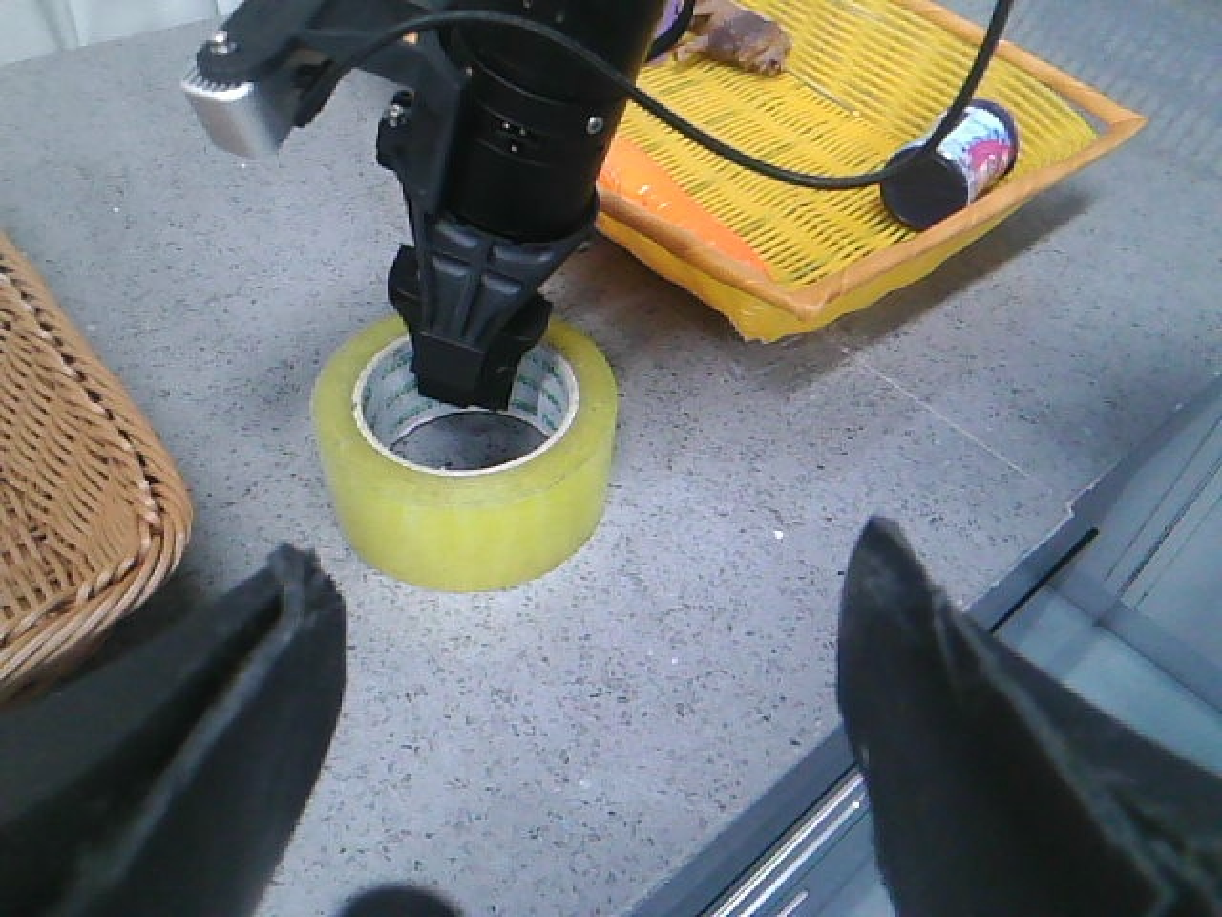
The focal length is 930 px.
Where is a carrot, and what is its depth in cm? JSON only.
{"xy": [631, 176], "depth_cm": 47.1}
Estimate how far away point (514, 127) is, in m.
0.270
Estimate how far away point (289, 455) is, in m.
0.382
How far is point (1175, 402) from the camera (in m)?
0.436
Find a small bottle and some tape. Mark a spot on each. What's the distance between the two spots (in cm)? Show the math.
Small bottle: pixel (974, 157), depth ≈ 48.2 cm
Tape: pixel (468, 530), depth ≈ 31.5 cm
Offset in the image plane ≈ 28.9 cm
Depth offset = 48.2 − 31.5 = 16.7 cm
Total distance = √(offset in the image plane² + depth offset²) = √(28.9² + 16.7²) = 33.4 cm
